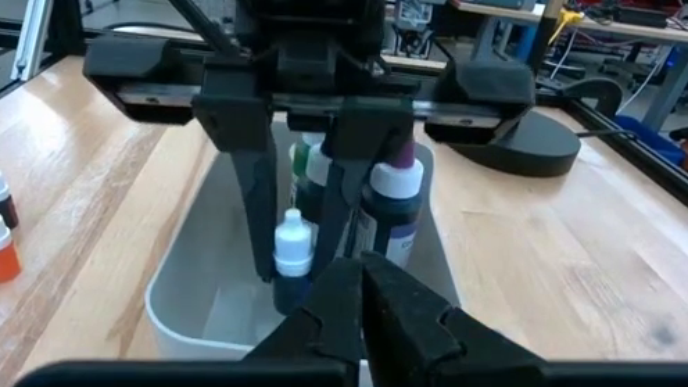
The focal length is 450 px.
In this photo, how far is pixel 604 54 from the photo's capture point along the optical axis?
4248 mm

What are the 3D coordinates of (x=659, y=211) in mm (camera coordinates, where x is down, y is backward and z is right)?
(18, -463, 311)

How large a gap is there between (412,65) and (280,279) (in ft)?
1.959

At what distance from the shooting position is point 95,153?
39.3 centimetres

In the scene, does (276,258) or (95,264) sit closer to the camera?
(276,258)

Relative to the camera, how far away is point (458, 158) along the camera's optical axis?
1.632ft

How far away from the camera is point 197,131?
461mm

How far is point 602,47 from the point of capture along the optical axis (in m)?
4.034

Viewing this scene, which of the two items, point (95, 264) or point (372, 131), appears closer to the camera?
point (372, 131)

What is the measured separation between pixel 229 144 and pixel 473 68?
10.7 centimetres

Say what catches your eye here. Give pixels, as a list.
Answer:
- tray (204,286)

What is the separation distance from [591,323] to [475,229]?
109mm

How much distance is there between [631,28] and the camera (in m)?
2.259

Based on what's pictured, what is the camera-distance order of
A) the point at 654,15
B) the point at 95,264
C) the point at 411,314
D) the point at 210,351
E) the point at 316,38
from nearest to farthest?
the point at 411,314 → the point at 210,351 → the point at 316,38 → the point at 95,264 → the point at 654,15

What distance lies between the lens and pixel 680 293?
354mm

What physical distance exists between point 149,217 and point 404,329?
30.3 centimetres

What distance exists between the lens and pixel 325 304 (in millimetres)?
76

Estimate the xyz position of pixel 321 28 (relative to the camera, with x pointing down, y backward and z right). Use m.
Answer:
(-0.066, -0.180, -0.009)
